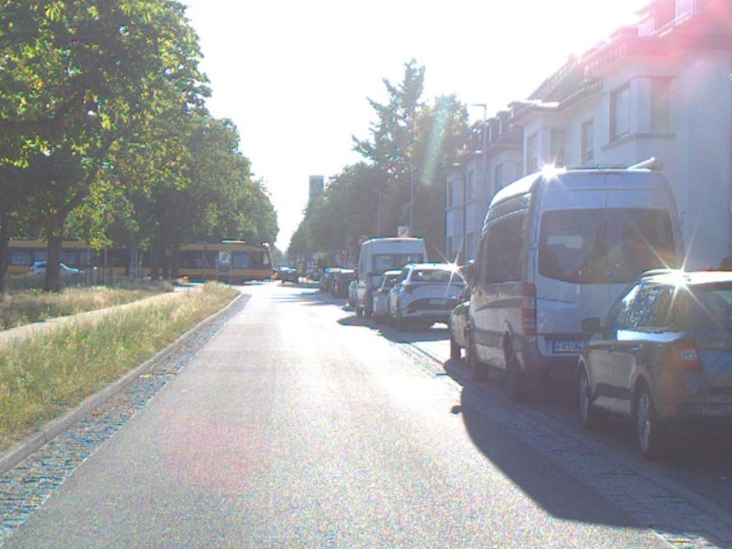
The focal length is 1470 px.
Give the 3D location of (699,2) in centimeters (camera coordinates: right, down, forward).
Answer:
(918, -716, 4080)

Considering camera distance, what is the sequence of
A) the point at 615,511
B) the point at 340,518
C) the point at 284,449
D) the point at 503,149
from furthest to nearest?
the point at 503,149, the point at 284,449, the point at 615,511, the point at 340,518

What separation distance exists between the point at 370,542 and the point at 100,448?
15.0 feet

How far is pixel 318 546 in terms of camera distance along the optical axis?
7806 millimetres

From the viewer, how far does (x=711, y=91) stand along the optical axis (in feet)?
124

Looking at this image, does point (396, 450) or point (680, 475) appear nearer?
point (680, 475)

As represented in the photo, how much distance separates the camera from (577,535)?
8.52m

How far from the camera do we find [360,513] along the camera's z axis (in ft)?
29.4

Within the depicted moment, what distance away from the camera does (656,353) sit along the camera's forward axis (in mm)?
11645

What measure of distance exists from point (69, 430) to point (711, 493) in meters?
6.34

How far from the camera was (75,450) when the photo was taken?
12.1 meters

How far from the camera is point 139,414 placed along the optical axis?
15134 mm

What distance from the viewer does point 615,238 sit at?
20.3m

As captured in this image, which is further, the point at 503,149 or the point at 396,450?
the point at 503,149

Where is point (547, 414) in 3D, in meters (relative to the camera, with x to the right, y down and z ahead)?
(1.95, 1.44, 15.94)

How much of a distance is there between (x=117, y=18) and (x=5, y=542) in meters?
21.9

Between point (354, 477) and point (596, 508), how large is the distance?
1.84 metres

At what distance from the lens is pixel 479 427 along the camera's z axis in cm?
1423

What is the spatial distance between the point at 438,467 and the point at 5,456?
10.6 feet

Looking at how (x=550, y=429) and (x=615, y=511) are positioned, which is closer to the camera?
(x=615, y=511)

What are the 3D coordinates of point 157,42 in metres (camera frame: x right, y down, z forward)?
(-4.19, -4.44, 29.27)

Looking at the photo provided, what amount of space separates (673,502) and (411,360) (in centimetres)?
1592

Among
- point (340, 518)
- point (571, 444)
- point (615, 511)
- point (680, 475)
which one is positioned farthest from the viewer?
point (571, 444)
